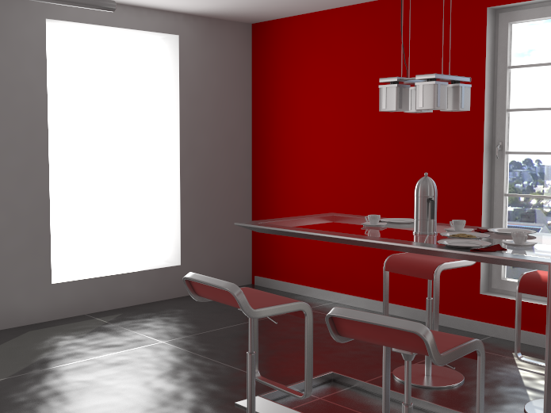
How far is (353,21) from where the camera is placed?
6.03 meters

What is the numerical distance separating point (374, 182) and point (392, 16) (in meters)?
1.37

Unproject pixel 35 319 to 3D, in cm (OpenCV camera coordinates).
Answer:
(-191, 90, 549)

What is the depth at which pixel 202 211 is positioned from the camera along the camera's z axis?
21.8 feet

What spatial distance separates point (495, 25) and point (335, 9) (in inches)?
57.6

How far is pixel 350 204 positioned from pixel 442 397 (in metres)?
2.44

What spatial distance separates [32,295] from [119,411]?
2082 mm

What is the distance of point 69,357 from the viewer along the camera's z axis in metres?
4.63

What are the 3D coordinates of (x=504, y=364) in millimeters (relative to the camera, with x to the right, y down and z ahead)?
(1474, 1017, 4644)

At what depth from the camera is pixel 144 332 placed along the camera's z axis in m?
5.28

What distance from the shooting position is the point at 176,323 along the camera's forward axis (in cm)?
554

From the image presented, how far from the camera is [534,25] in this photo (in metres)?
5.06

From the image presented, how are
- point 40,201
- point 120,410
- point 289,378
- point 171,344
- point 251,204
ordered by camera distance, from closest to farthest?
point 120,410 < point 289,378 < point 171,344 < point 40,201 < point 251,204

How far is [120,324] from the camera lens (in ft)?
18.0

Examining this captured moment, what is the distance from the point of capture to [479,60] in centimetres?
524

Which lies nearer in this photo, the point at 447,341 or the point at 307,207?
the point at 447,341

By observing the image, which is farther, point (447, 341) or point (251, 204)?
point (251, 204)

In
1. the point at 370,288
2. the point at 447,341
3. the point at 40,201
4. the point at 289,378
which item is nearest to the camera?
the point at 447,341

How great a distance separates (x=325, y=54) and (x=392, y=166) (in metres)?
1.22

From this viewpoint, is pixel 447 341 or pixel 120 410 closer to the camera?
pixel 447 341

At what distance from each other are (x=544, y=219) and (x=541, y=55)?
1155 mm

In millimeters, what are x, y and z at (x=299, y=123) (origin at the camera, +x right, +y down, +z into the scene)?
(219, -774, 6549)

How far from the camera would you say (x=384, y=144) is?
19.3 ft
